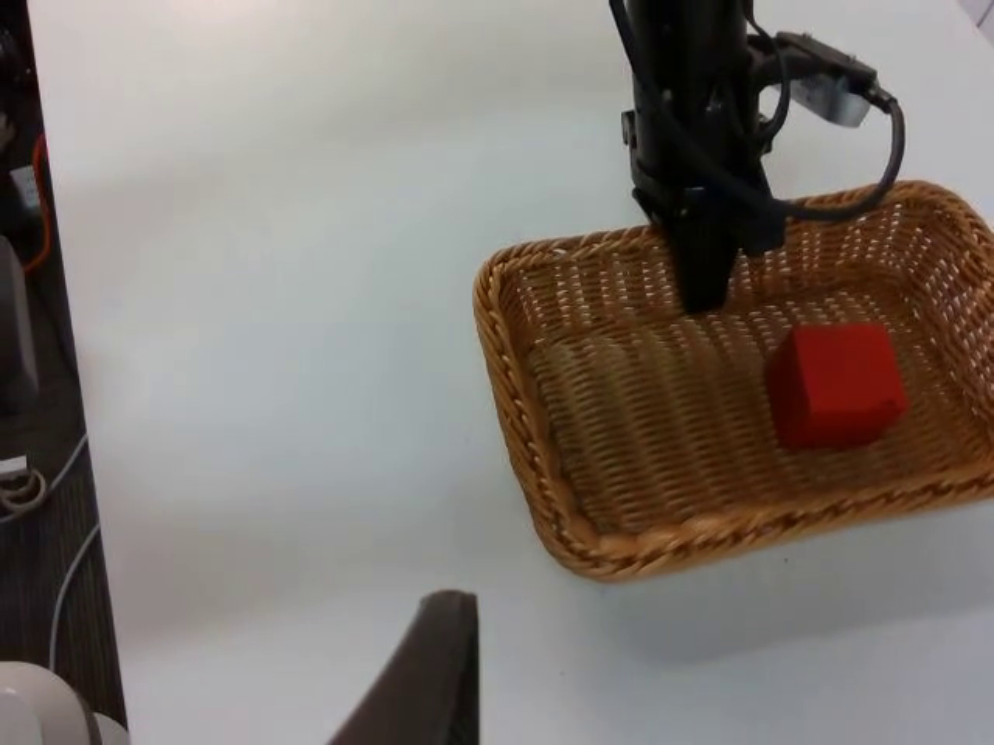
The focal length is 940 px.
Q1. Would a person carrying the cube at <834, 385> over to the basket at <513, 388> have to move it toward the right or the left side of the photo?
A. left
B. right
A1. A. left

Q2. Would the robot find the cube at <834, 385> too wide for its fingers, which open to 5 cm?
A. No
B. Yes
A2. B. Yes

